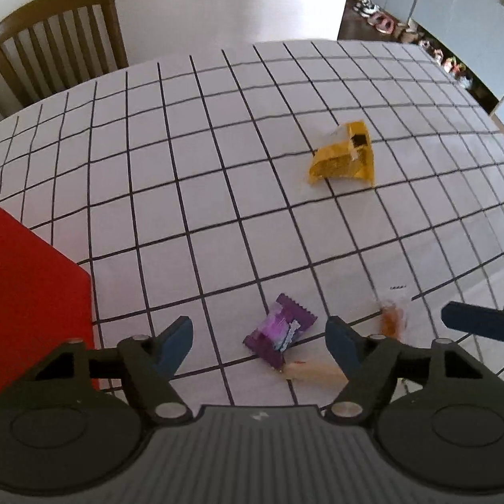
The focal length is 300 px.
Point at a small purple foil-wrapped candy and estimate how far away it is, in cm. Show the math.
Location: (287, 320)
Opposite edges: (260, 357), (298, 304)
Apparent span = sqrt((298 - 260)**2 + (357 - 304)**2) = 65 px
Real span ~ 4.1 cm
Distance from the camera = focal length * real span / apparent span = 300 * 4.1 / 65 = 18.9 cm
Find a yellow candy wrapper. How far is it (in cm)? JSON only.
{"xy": [350, 156], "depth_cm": 19.9}
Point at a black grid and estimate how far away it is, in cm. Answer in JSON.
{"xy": [281, 101], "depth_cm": 25.7}
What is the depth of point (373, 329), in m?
0.185
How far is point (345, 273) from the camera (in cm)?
19.9
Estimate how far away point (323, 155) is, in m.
0.204
